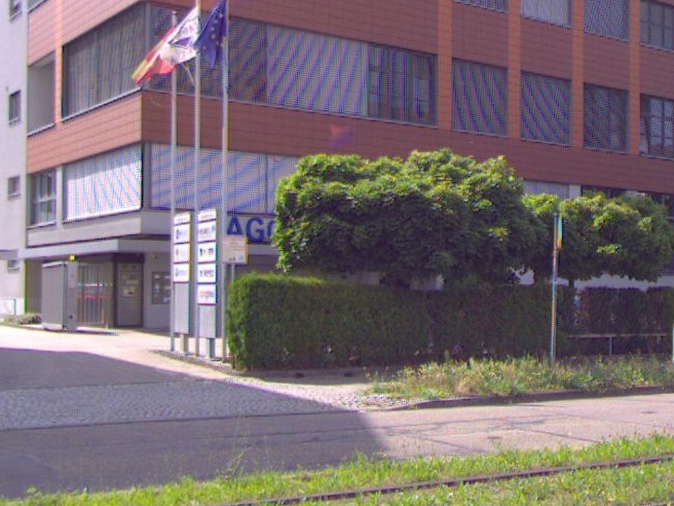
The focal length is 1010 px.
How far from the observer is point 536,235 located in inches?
803

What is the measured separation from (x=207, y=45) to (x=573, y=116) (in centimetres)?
2632

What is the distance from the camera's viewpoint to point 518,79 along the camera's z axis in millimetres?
41012

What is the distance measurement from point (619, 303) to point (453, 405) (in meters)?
9.64

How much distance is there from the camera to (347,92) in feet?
120

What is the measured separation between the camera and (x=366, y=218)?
18.6 meters

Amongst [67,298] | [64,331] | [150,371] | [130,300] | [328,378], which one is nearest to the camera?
[328,378]

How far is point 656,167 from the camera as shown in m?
45.1

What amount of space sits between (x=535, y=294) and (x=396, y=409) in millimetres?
8351

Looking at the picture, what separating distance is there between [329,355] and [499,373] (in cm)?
390

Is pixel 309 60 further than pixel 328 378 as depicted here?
Yes

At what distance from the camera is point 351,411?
12855 millimetres

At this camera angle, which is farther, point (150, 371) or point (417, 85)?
point (417, 85)

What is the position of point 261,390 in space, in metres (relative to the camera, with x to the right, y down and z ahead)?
(-1.08, 1.94, 15.09)

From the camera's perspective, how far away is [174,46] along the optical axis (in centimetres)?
2050

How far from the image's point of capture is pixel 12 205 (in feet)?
142

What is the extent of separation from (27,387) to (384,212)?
22.3ft

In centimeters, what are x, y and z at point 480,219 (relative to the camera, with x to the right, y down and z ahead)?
(273, -61, 1900)

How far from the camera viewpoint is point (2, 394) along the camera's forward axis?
14760mm

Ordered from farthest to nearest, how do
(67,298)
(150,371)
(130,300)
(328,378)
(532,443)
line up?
(130,300), (67,298), (150,371), (328,378), (532,443)

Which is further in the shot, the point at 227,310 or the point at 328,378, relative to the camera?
the point at 227,310

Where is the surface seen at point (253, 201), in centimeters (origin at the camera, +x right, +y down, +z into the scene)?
(-270, -165, 3438)

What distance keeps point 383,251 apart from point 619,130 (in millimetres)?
28302
